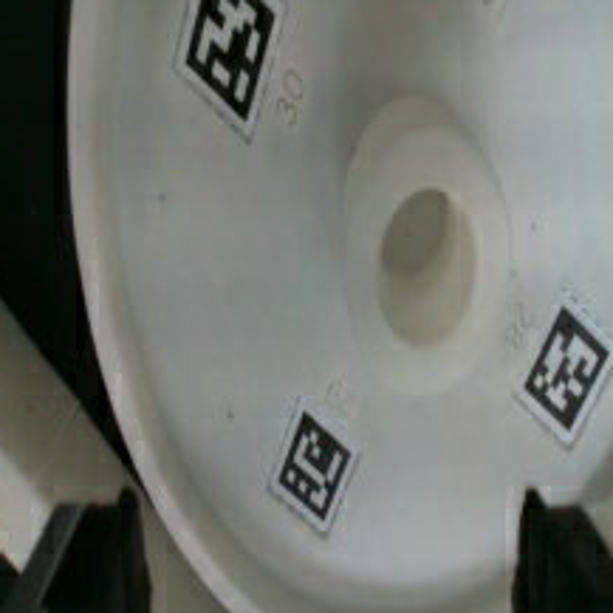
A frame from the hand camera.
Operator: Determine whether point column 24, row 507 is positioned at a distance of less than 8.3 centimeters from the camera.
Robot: No
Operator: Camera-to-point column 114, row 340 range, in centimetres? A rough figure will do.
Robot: 15 centimeters
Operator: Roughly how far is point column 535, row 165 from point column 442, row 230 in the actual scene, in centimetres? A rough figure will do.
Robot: 3 centimeters
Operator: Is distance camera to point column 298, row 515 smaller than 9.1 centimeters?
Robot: No
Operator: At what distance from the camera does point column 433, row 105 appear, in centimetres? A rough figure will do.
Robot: 13 centimeters
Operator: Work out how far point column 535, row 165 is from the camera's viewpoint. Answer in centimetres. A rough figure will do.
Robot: 14 centimeters
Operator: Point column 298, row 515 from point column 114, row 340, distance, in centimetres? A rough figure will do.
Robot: 8 centimeters
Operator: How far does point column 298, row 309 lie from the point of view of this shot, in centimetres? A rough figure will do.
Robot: 16 centimeters
